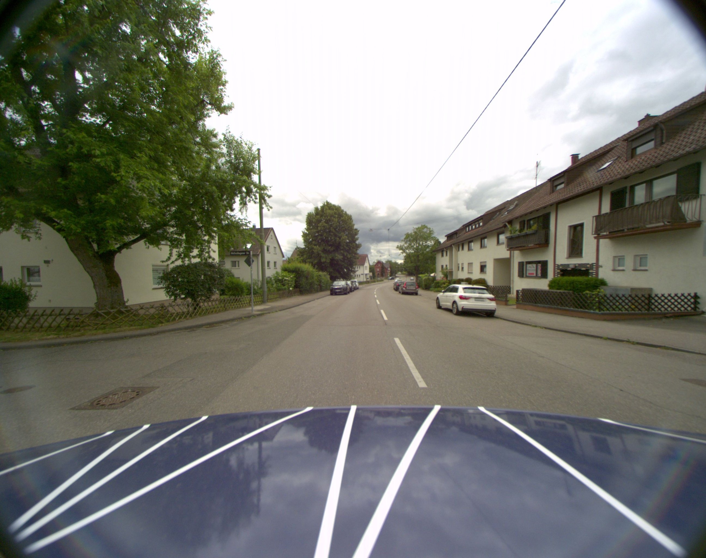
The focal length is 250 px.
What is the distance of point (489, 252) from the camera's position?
83.9 ft

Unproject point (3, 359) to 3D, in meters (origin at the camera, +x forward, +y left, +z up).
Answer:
(5.84, 8.27, -1.84)

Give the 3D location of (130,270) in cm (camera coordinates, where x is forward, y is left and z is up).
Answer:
(1347, 1216, 63)

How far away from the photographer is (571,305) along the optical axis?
1041 centimetres

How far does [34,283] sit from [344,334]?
1750cm

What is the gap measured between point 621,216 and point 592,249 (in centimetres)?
289

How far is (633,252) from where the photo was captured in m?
11.2

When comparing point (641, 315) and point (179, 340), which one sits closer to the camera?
point (179, 340)

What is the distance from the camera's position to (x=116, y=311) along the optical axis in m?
9.71

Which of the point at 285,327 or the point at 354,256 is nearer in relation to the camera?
the point at 285,327

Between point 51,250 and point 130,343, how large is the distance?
11.0 metres

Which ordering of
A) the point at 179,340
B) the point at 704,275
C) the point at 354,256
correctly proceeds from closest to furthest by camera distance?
the point at 179,340
the point at 704,275
the point at 354,256

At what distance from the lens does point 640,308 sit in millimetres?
10554

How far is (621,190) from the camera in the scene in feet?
38.9

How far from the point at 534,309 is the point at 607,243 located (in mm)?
5486

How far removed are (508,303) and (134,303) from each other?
68.9ft

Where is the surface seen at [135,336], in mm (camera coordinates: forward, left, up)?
(7889, 6976, -1735)

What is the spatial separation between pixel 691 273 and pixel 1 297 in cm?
2580

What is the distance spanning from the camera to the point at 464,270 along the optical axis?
1297 inches

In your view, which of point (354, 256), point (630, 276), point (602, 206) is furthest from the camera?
point (354, 256)

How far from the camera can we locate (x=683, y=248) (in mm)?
9404

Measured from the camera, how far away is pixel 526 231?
1790 cm
